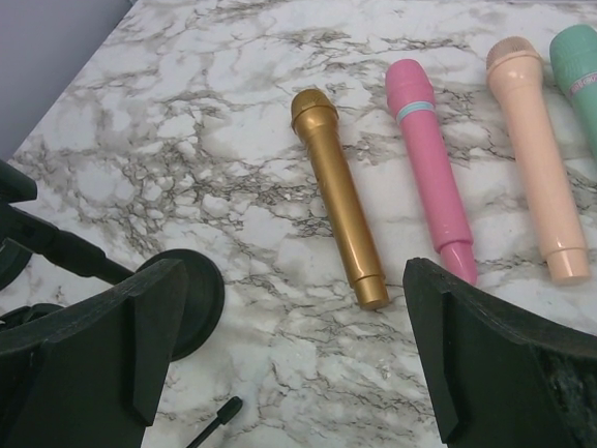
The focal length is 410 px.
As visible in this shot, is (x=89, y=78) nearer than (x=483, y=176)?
No

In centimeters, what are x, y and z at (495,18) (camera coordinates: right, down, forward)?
(22.1, -23.2, 44.1)

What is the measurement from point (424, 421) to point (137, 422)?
0.242 metres

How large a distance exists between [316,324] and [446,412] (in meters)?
0.244

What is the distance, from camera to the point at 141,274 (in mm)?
125

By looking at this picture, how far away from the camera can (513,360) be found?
71 millimetres

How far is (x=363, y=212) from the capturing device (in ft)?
1.169

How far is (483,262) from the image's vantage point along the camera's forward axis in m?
0.327

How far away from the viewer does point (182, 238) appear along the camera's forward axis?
1.429 ft

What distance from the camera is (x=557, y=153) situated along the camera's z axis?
31.6cm

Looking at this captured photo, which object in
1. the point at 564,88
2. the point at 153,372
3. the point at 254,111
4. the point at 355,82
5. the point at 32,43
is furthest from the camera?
the point at 32,43

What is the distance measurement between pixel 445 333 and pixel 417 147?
27.7cm

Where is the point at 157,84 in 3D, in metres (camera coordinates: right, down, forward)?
(-0.200, -0.199, 0.578)

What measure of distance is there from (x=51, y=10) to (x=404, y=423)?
76.4 centimetres

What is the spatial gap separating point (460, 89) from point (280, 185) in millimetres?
212

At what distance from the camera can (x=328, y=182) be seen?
1.211 ft

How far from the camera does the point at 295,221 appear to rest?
401 mm

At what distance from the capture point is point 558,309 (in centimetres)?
29.4

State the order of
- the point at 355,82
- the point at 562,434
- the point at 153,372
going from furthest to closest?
1. the point at 355,82
2. the point at 153,372
3. the point at 562,434

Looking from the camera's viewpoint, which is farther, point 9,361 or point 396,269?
point 396,269

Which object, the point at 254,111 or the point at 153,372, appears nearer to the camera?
the point at 153,372

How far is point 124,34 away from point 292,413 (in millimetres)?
647

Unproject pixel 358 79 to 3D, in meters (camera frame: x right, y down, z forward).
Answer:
(0.069, -0.167, 0.462)
